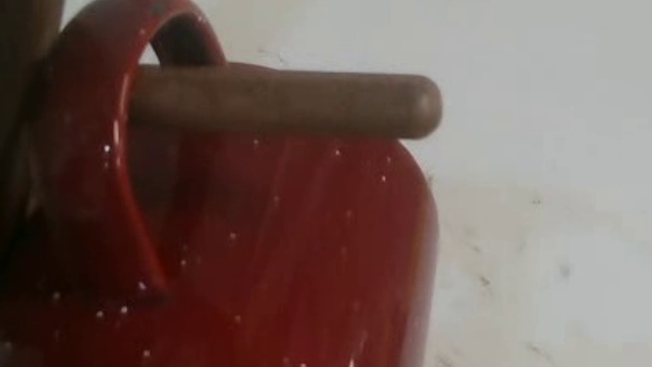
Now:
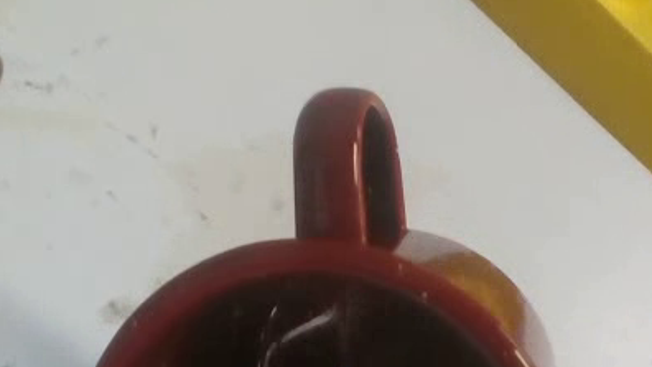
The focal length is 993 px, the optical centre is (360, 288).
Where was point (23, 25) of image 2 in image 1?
[289, 43]
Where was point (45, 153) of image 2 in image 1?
hidden
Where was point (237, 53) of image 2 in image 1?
[513, 83]
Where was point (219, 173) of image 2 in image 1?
[497, 221]
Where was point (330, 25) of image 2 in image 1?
[610, 55]
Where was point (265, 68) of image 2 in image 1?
[543, 101]
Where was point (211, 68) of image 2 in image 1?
[485, 99]
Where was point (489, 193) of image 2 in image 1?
out of view
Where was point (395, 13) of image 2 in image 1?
out of view
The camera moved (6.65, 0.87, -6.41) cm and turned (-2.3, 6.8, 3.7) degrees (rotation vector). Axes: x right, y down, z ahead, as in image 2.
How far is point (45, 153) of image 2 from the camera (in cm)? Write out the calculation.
Match in image 1: hidden, so can't triangulate
Depth by eye ≈ 40.1 cm
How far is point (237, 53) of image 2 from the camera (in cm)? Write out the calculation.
Match in image 1: (513, 83)
Lens distortion: small
Corrected for the turn = (513, 83) rotated by (2.3, -6.8, -3.7) degrees = (380, 38)
Parallax in x = 380 - 237 = 143 px
Pixels from centre = 380 - 360 = 20 px
Depth = (focal length * move right - pixels from centre * move ahead) / parallax = (993 * 6.65 - 20 * (-6.41)) / 143 = (6603.45 - (-128.2)) / 143 = 6731.65 / 143 = 47.1 cm
